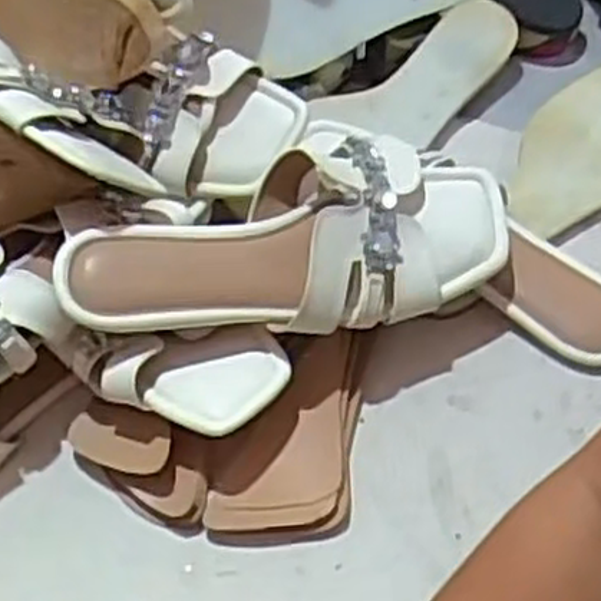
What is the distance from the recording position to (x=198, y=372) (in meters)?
0.56

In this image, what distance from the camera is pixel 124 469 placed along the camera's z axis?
55.6 centimetres

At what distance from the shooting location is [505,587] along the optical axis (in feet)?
1.31

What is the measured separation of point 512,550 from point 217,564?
18.7 centimetres

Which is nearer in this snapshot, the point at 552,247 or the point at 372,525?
the point at 372,525

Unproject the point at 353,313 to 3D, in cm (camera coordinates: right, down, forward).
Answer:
(2.8, 0.7, 55.7)

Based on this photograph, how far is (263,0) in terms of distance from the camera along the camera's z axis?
26.65 inches

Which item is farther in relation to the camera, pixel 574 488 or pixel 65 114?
pixel 65 114

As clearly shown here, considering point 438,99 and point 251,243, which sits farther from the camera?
point 438,99

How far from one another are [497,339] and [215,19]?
0.875 feet

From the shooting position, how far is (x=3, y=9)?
591mm

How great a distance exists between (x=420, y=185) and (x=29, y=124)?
0.21m

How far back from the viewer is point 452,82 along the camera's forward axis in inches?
27.22

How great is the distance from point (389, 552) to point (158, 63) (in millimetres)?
304

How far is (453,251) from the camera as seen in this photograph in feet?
1.90

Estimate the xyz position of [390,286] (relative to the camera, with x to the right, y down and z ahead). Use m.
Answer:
(0.048, -0.008, 0.557)

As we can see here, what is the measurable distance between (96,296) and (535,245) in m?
0.26

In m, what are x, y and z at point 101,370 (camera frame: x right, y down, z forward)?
(-0.107, 0.037, 0.564)

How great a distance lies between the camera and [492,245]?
58.5cm

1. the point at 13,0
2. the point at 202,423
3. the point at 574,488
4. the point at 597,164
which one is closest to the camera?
the point at 574,488

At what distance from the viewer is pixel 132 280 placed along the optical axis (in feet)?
1.83

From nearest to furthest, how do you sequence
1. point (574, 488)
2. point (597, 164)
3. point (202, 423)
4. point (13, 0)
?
point (574, 488)
point (202, 423)
point (13, 0)
point (597, 164)

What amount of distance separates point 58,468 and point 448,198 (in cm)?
26.0
